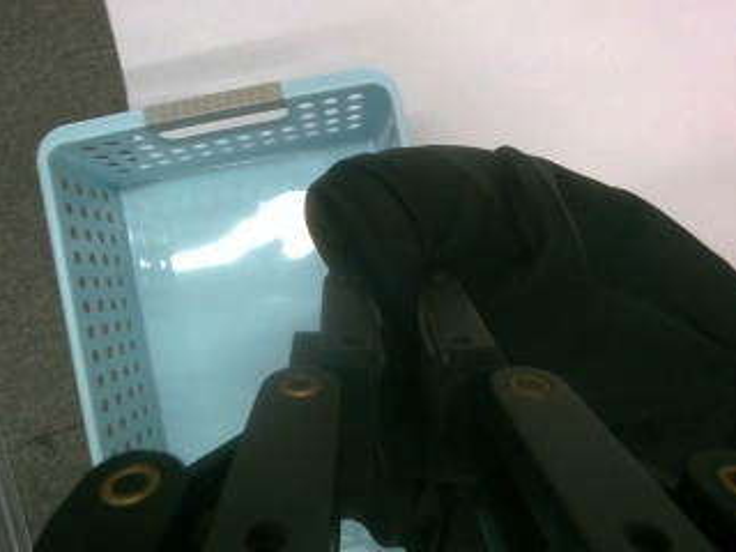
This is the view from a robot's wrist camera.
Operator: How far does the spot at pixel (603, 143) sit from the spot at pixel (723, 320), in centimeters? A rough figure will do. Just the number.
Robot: 24
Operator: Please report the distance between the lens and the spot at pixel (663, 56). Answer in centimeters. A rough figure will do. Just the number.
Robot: 38
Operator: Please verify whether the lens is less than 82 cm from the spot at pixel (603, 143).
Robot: yes
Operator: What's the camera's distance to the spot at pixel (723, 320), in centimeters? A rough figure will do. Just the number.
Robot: 17
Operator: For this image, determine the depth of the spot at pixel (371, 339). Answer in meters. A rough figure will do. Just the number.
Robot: 0.08
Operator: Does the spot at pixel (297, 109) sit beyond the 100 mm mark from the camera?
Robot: yes
